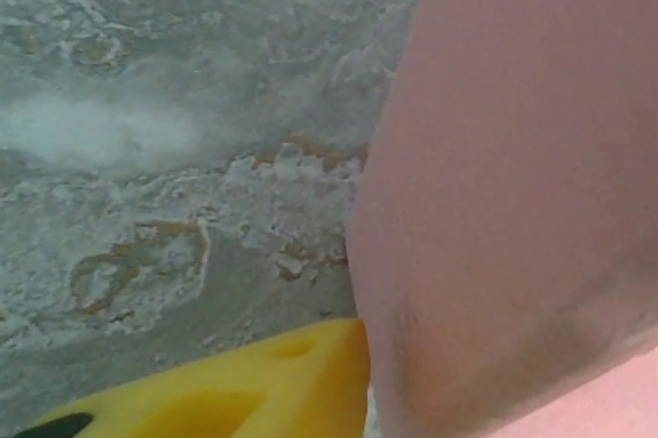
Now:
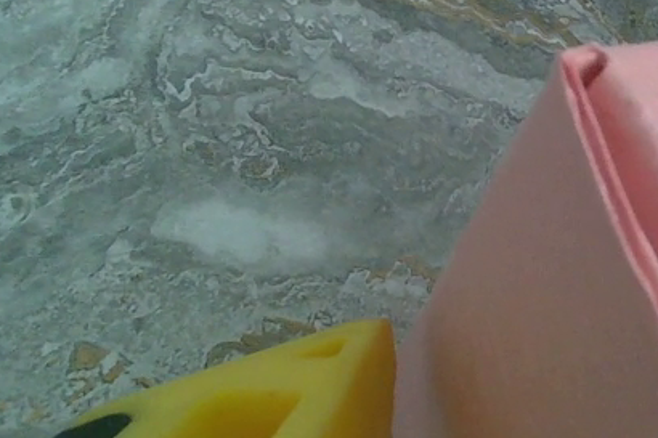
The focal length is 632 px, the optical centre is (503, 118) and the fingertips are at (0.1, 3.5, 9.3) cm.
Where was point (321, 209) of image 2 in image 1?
[185, 93]
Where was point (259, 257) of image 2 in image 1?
[116, 156]
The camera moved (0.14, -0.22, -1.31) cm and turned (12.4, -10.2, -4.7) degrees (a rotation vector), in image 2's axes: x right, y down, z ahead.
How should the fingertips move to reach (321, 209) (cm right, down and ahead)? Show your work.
In image 1: (185, 93)
Lens distortion: small, but the shift is too small to rely on once the turn is undone
Depth ~ 13.7 cm
Right of the camera = (x - centre x) * depth / focal length = (321 - 503) * 13.7 / 632 = -3.9 cm
Down from the camera = (y - centre y) * depth / focal length = (209 - 118) * 13.7 / 632 = 2.0 cm
From the fingertips = (right, down, depth) - fingertips = (-3.9, 2.0, 13.7) - (0.1, 3.5, 9.3) = (-4.0, -1.5, 4.4) cm
Between the fingers? no
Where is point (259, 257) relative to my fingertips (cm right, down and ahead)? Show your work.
In image 1: (116, 156)
Lens distortion: small, but the shift is too small to rely on once the turn is undone
Depth ~ 12.9 cm
Right of the camera = (x - centre x) * depth / focal length = (259 - 503) * 12.9 / 632 = -5.0 cm
Down from the camera = (y - centre y) * depth / focal length = (257 - 118) * 12.9 / 632 = 2.8 cm
From the fingertips = (right, down, depth) - fingertips = (-5.0, 2.8, 12.9) - (0.1, 3.5, 9.3) = (-5.1, -0.7, 3.6) cm
Between the fingers? no
